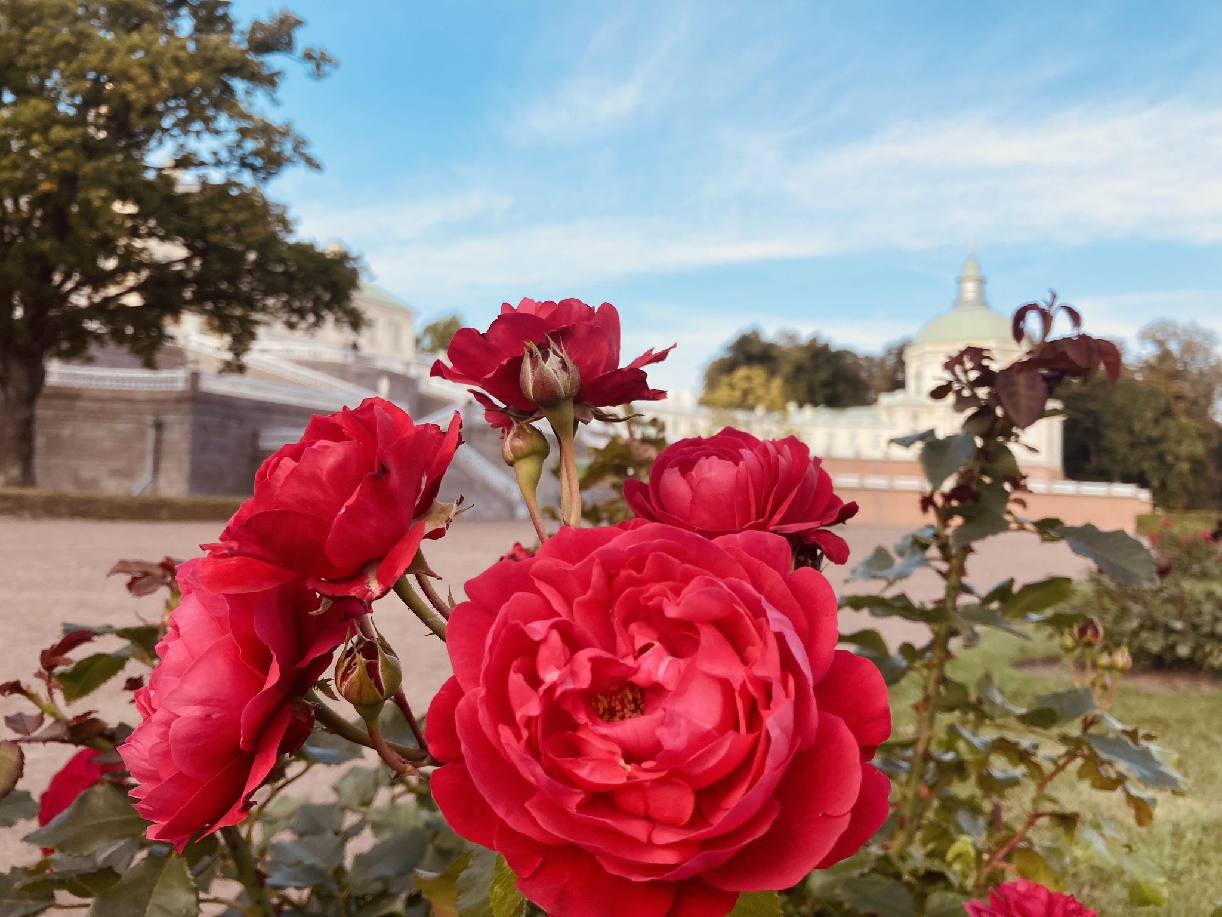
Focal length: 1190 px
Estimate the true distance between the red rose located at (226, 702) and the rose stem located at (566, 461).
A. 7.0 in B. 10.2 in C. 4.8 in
C. 4.8 in
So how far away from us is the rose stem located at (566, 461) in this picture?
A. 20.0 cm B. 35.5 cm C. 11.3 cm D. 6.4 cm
B. 35.5 cm
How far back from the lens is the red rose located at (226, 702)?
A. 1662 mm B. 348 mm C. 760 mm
B. 348 mm
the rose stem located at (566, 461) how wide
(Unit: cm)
0.5 cm
